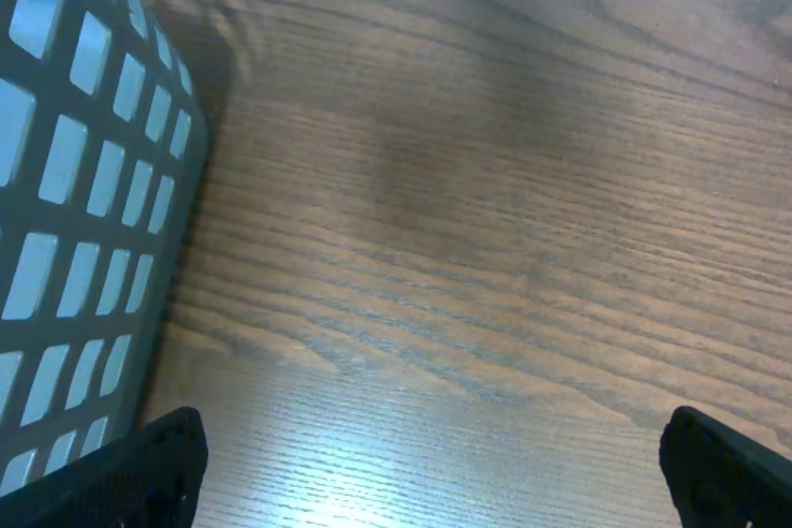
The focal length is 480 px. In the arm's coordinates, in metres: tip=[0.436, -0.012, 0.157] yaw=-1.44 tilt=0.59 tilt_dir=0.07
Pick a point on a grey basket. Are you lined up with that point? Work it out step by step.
Grey basket: pixel (84, 126)
Spot straight below the gripper: (419, 367)
Gap right in the image ≈ -0.107 m
Gap up in the image ≈ 0.083 m
Image right, in the arm's axes = (cos(yaw), sin(yaw)) = (cos(-1.44), sin(-1.44)) = (0.130, -0.991)
Image up, in the arm's axes = (-sin(yaw), cos(yaw)) = (0.991, 0.130)
Move = gap right × image right + gap up × image up = -0.107 × (0.130, -0.991) + 0.083 × (0.991, 0.130) = (0.068, 0.117) m
Target = tip + move = (0.436, -0.012) + (0.068, 0.117) = (0.504, 0.105) m
Length of the move = √(0.068² + 0.117²) = 0.135 m
Lined up (within 0.02 m)? 0.135 ≥ 0.02, so no
